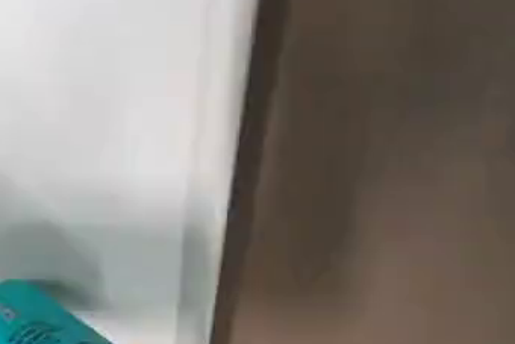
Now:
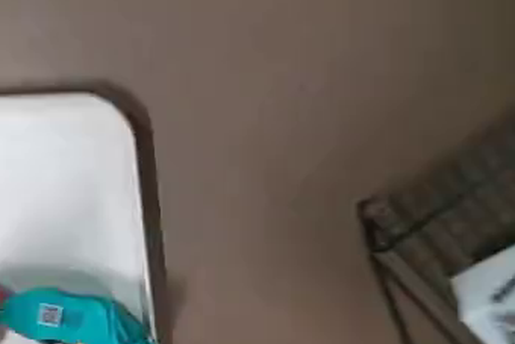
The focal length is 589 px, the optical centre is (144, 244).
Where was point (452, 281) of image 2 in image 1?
out of view
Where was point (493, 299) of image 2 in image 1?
out of view
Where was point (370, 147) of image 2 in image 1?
out of view
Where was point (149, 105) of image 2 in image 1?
out of view
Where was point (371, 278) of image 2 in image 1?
out of view
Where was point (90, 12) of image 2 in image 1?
out of view
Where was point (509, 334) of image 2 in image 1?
out of view
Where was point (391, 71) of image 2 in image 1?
out of view
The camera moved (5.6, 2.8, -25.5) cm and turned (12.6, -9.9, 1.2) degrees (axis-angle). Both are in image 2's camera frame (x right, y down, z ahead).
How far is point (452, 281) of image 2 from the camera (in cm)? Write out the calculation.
In image 1: out of view, so can't triangulate
Depth by eye ≈ 37.3 cm
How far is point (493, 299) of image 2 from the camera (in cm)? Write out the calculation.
In image 1: out of view, so can't triangulate
Depth by eye ≈ 33.7 cm
